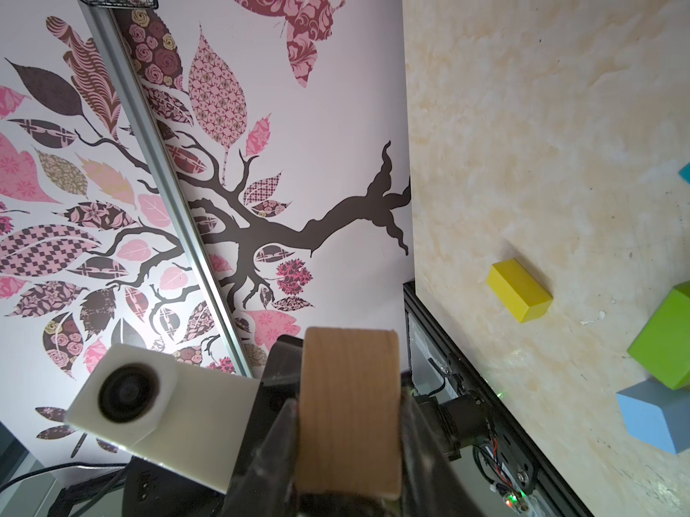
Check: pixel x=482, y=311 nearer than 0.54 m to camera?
Yep

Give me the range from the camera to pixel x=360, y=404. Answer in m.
0.085

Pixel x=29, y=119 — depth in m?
0.452

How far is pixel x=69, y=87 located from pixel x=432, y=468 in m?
0.662

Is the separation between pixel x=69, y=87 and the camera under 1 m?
Yep

